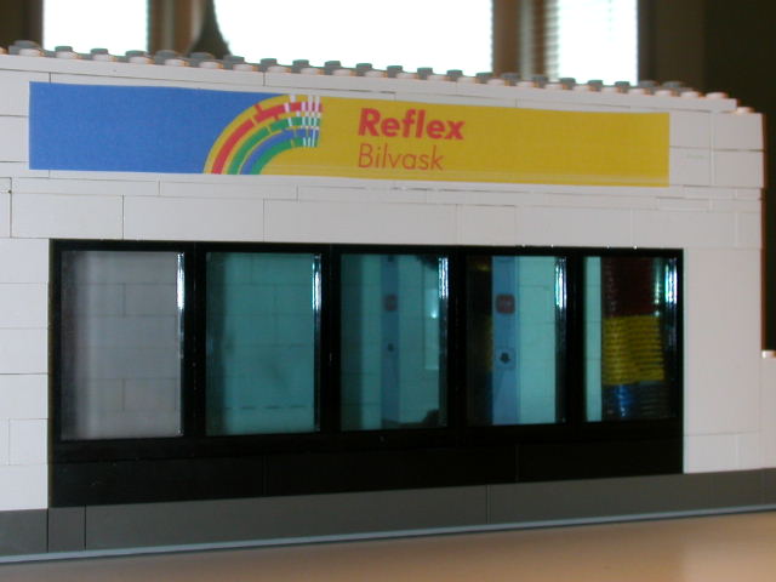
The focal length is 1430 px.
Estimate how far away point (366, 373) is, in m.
0.336
